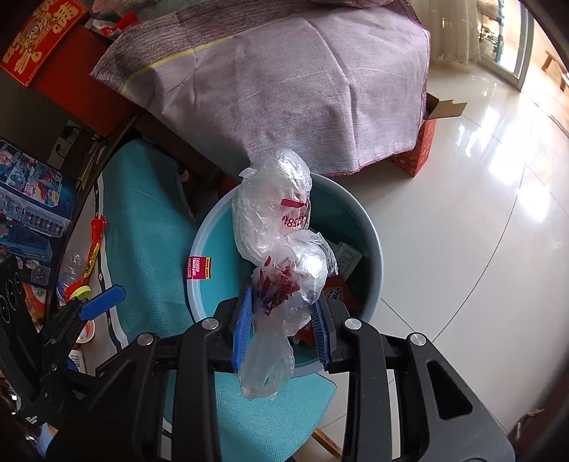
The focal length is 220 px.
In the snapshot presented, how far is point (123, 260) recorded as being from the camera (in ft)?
0.851

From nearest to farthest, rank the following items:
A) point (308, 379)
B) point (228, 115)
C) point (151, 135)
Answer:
point (308, 379) < point (228, 115) < point (151, 135)

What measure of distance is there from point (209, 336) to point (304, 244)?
6.1 centimetres

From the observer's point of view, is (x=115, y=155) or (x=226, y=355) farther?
(x=115, y=155)

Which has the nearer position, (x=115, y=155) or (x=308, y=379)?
(x=308, y=379)

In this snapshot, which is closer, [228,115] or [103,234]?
[228,115]

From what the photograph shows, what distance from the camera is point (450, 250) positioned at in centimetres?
49.8

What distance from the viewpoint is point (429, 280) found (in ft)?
1.650

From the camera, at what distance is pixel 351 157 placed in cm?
27.3

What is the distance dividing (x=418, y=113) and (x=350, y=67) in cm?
21.4

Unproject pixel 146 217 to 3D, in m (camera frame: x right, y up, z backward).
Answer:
(-0.216, 0.018, -0.303)

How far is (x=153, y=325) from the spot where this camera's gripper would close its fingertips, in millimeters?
180

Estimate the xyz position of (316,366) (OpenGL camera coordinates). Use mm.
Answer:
(33, -130, -175)

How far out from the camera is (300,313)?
0.099 m

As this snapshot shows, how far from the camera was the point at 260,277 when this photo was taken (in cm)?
10.7

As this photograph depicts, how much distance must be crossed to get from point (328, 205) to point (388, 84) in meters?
0.224

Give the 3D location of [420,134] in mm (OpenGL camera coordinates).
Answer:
(341, 232, -419)

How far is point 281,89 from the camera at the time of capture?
0.249 meters

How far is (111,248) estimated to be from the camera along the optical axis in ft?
0.945

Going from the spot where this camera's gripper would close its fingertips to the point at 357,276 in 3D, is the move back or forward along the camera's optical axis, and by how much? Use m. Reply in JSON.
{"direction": "forward", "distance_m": 0.143}

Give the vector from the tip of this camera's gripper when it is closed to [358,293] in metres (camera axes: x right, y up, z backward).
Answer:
(0.097, -0.046, -0.128)

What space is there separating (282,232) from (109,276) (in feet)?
1.092

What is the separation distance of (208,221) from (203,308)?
113 millimetres

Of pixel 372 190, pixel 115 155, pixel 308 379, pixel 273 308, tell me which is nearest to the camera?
pixel 273 308

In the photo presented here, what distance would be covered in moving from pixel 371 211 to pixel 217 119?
51.2 cm

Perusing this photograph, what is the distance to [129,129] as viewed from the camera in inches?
16.76

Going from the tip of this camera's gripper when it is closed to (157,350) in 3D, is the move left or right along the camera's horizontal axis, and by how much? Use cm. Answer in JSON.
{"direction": "left", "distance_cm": 4.5}
